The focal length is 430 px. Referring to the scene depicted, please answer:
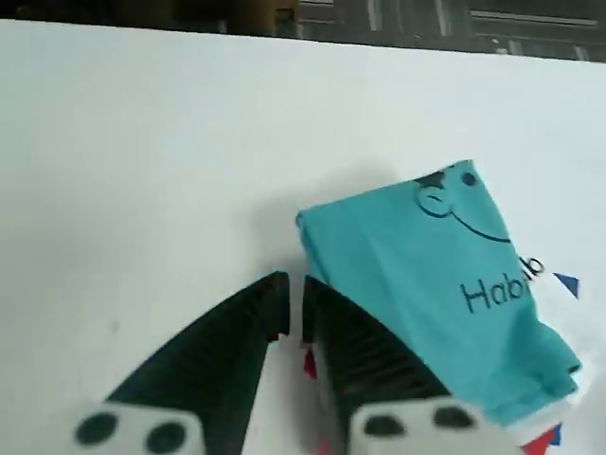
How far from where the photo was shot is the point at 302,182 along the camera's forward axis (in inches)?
15.17

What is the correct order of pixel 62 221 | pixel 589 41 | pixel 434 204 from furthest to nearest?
pixel 589 41 → pixel 62 221 → pixel 434 204

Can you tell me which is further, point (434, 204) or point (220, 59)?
point (220, 59)

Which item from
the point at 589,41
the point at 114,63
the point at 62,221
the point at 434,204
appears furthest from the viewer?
the point at 589,41

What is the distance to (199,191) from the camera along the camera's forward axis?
37.3 cm

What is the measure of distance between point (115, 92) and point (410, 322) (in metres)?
0.333

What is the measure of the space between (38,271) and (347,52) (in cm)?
34.7

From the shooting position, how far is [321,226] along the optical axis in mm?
284

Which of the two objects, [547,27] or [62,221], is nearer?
[62,221]

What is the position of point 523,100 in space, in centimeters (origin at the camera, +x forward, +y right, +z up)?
(44.0, 21.7, 13.1)

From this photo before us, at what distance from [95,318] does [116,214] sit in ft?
0.283

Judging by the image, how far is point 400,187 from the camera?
305 mm

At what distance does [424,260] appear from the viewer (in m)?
0.284

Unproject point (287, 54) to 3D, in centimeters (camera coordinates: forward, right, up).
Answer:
(43.2, -2.5, 17.5)

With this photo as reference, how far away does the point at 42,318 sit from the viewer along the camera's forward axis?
32.8 cm

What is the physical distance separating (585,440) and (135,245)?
0.391 metres

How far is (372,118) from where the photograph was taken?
1.364ft

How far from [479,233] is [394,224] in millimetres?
62

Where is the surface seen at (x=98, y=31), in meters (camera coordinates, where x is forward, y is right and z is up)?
(0.419, -0.209, 0.192)

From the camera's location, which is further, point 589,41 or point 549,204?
point 589,41

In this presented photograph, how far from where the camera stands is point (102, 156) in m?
0.376

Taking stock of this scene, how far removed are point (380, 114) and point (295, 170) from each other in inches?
4.11

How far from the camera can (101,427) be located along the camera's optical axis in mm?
71
